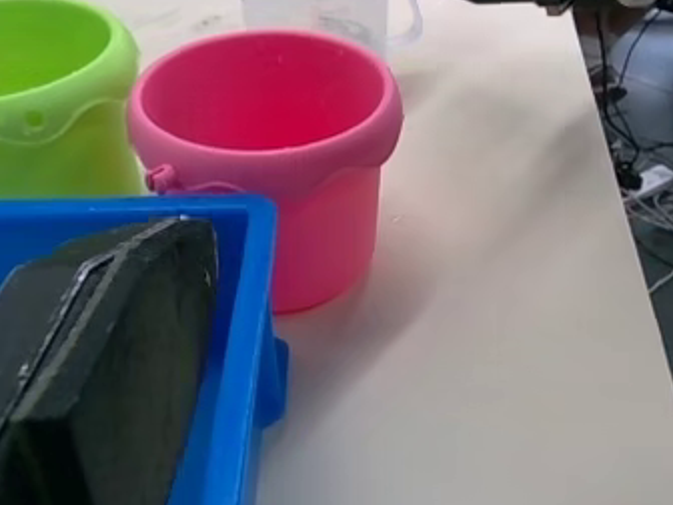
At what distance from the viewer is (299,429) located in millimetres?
286

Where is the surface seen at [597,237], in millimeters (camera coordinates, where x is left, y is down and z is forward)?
(-123, -7, 361)

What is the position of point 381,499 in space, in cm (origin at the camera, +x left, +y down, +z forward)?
(-1.5, 8.3, 26.0)

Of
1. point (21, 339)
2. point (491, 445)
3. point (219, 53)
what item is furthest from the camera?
point (219, 53)

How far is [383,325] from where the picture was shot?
1.072 ft

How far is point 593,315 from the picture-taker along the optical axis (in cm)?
32.4

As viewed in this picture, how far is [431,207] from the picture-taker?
15.21 inches

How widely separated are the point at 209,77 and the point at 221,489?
0.686 ft

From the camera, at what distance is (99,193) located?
34.8cm

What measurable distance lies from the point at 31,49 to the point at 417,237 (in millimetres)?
199

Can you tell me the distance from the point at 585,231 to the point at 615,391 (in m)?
0.098

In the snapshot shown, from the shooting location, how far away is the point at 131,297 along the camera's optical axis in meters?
0.070

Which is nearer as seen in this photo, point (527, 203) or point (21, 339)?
point (21, 339)

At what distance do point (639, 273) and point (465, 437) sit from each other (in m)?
0.124

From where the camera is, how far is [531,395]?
0.292 metres

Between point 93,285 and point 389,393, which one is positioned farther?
point 389,393

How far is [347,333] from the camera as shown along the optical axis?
0.323 meters

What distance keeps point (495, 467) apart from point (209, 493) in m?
0.116

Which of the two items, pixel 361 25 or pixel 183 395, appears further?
pixel 361 25

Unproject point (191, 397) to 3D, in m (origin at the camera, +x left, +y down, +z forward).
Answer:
(0.016, 0.016, 0.089)

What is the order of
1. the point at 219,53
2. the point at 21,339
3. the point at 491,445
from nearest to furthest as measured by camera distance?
the point at 21,339 < the point at 491,445 < the point at 219,53

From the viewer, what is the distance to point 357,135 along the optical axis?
0.933 feet

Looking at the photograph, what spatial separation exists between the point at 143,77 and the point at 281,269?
0.307ft
